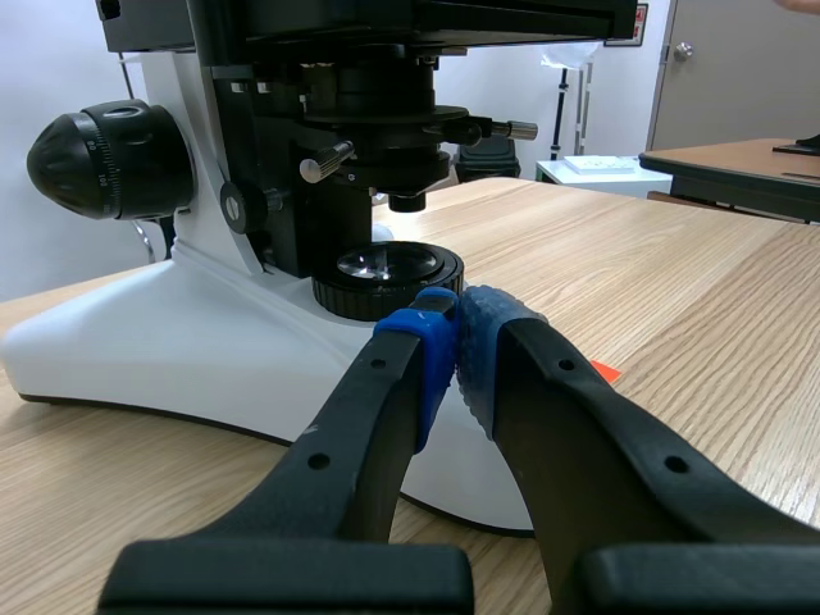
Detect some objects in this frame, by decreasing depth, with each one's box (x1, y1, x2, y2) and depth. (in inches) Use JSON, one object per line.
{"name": "gray door", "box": [650, 0, 820, 150], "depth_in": 93.3}
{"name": "brown wooden table", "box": [641, 138, 820, 222], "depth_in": 29.8}
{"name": "brown wooden table", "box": [0, 179, 820, 615], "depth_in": 13.5}
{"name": "orange paper piece", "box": [589, 361, 621, 384], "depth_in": 11.2}
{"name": "black and white microscope", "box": [1, 0, 636, 530], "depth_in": 8.0}

